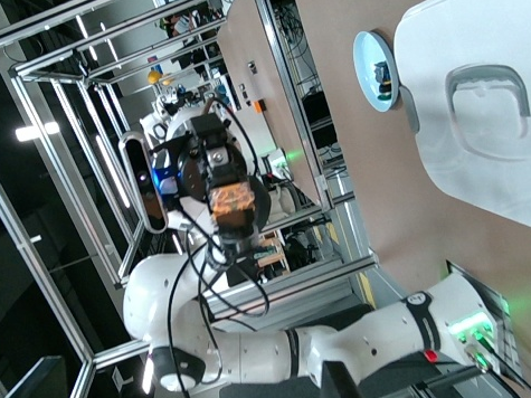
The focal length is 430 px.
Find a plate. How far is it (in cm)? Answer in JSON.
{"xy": [375, 65], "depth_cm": 95.6}
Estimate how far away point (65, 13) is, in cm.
133.8
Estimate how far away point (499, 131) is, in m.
0.419
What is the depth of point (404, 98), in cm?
58.1
